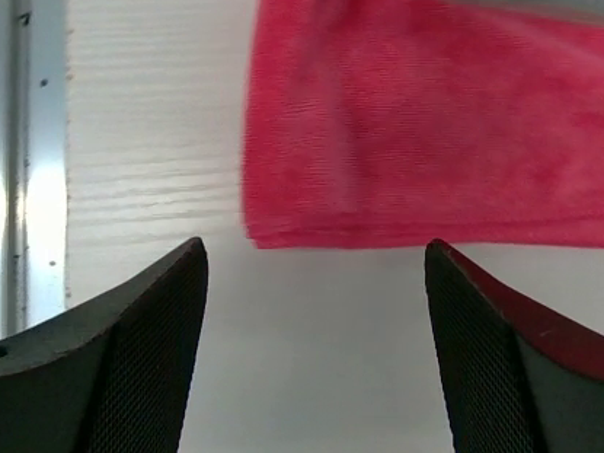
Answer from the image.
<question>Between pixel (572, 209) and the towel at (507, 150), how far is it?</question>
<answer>3.9 cm</answer>
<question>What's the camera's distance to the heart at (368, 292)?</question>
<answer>This image doesn't seem to have a heart in it.</answer>
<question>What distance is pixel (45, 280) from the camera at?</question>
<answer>22.3 cm</answer>
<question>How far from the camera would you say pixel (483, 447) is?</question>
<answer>9.9 cm</answer>
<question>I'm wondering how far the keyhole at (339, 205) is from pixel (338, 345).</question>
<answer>I can't tell, because I don't see any keyhole.</answer>
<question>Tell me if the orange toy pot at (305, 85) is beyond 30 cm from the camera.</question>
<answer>This image doesn't seem to have an orange toy pot in it.</answer>
